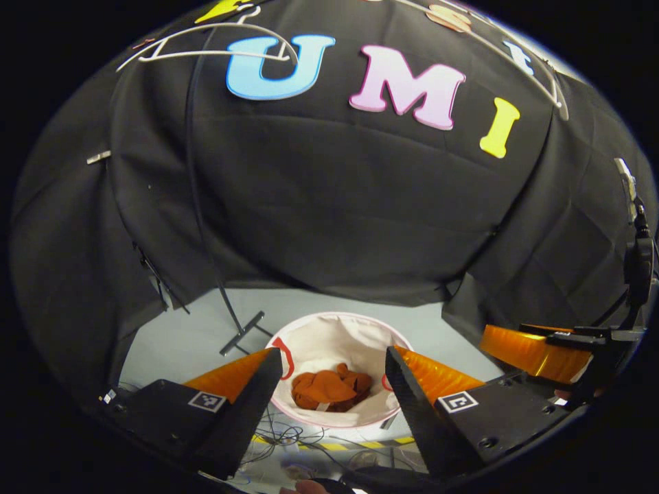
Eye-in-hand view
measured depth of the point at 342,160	598mm
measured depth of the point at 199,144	517mm
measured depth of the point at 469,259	953mm
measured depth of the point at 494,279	844mm
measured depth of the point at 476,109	442mm
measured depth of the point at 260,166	597mm
